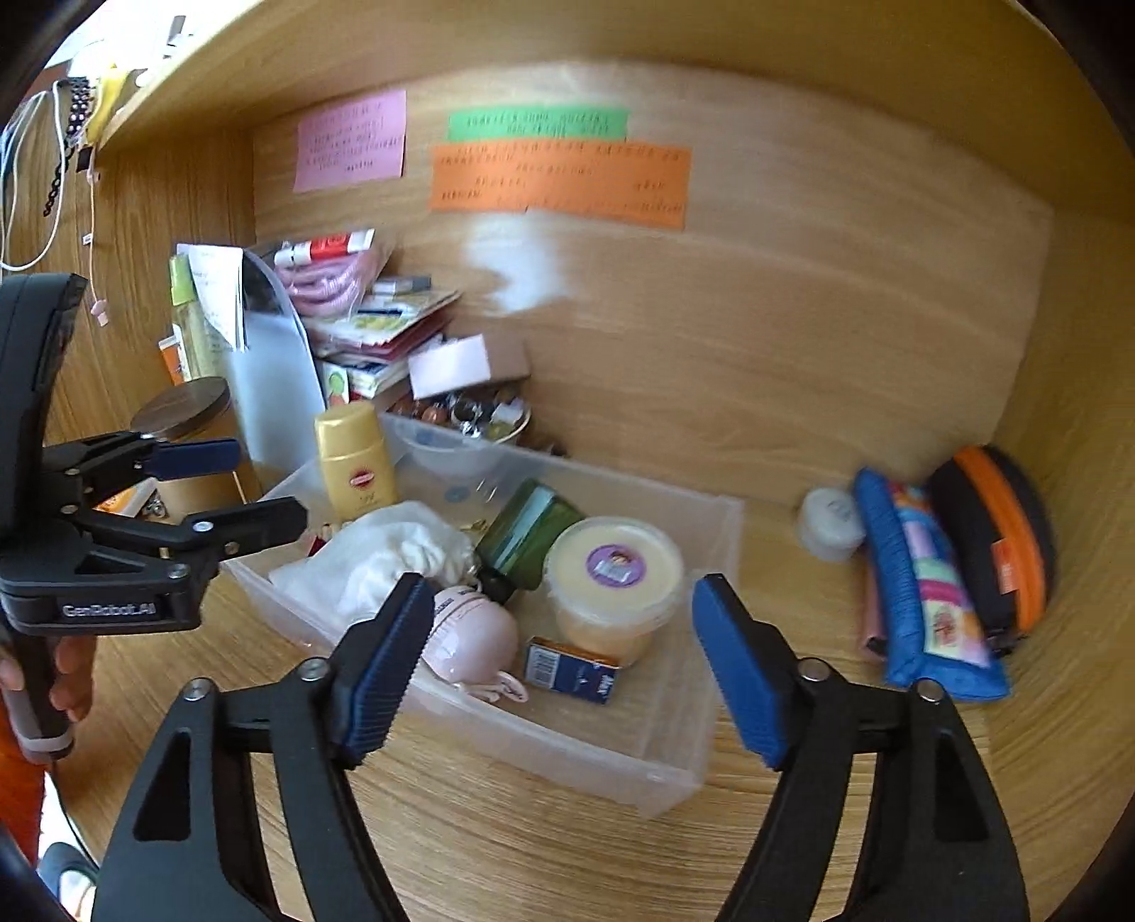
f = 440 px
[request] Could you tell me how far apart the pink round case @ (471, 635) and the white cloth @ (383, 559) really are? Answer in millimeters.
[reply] 51
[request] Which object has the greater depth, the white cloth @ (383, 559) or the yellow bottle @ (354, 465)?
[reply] yellow bottle
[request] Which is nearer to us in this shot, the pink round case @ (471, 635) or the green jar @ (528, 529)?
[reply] pink round case
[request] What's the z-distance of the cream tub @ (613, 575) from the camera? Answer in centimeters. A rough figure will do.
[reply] 20
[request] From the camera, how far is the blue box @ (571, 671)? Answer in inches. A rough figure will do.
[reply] 8
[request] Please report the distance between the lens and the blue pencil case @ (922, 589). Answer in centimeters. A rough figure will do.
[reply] 20
